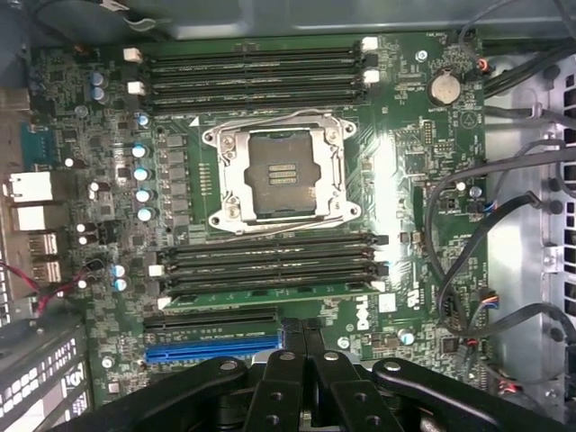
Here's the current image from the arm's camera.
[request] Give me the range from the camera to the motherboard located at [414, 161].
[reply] 244 mm.
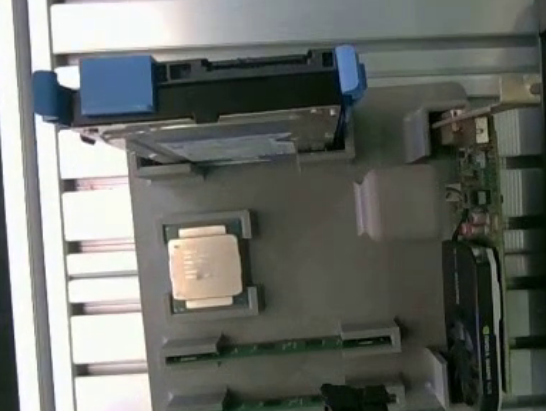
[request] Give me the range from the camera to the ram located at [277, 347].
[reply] 343 mm.
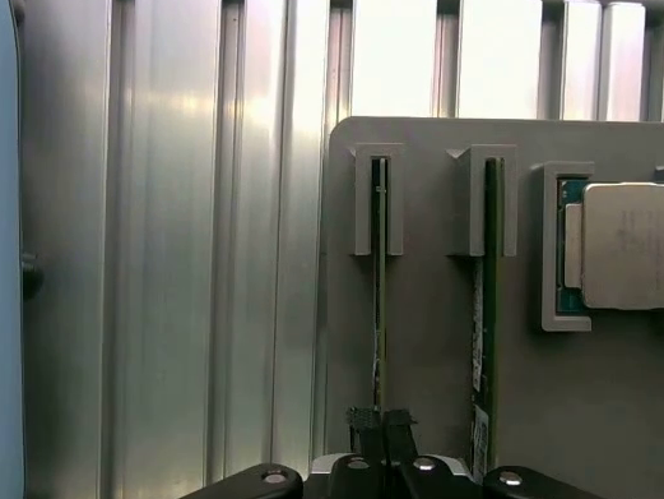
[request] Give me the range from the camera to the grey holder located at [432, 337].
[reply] 178 mm.
